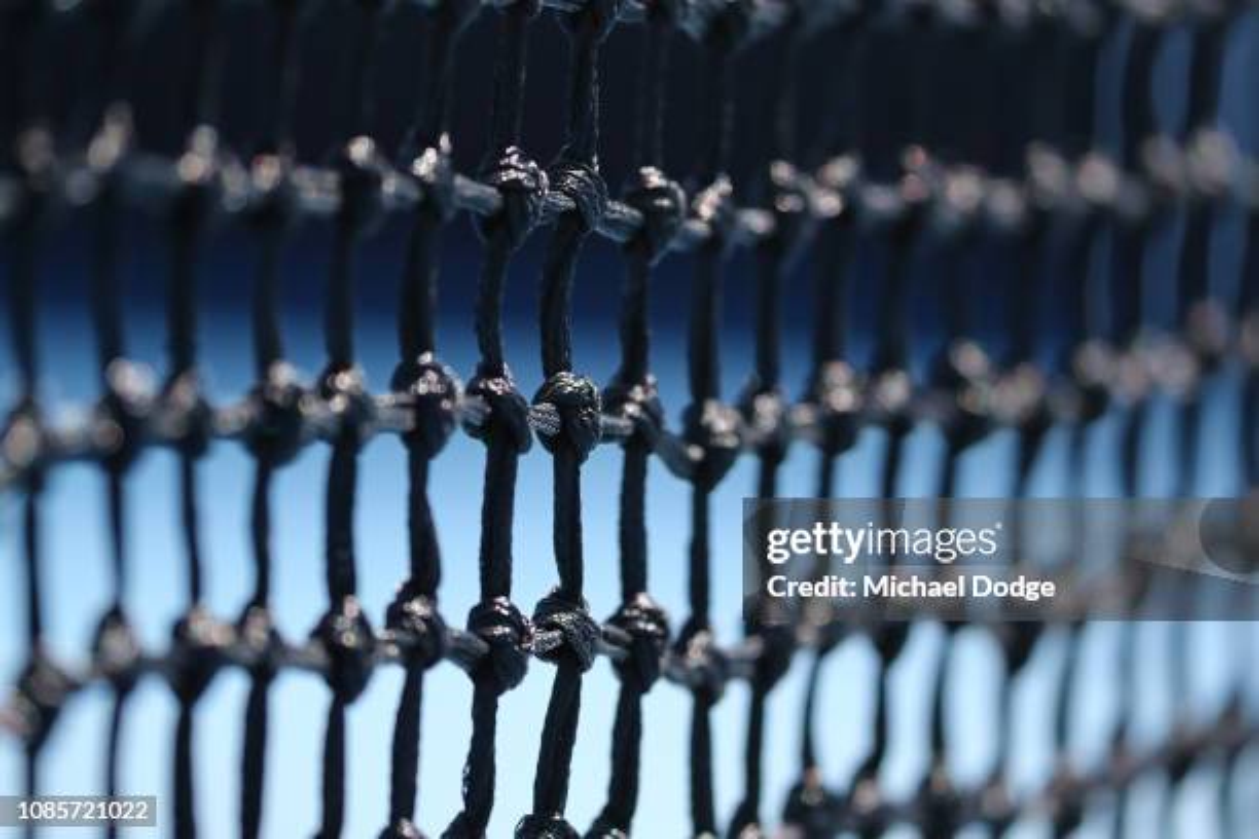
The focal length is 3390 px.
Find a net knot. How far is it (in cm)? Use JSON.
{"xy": [124, 410], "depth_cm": 55.7}
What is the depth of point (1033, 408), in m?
0.811
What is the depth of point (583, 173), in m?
0.648
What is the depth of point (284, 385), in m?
0.591
